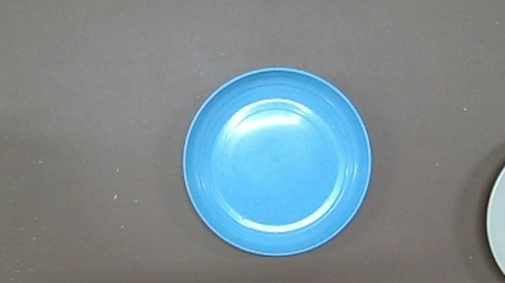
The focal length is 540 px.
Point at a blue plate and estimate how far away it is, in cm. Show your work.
Position in the image: (277, 148)
Edge pixels: (210, 228), (344, 95)
Size in pixels = sqrt((344 - 210)^2 + (228 - 95)^2) = 189 px
True size ≈ 19.9 cm
Depth = focal length * true size / size in pixels = 540 * 19.9 / 189 = 56.9 cm
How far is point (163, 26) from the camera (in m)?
0.578
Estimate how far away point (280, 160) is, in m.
0.584
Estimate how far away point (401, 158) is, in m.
0.590
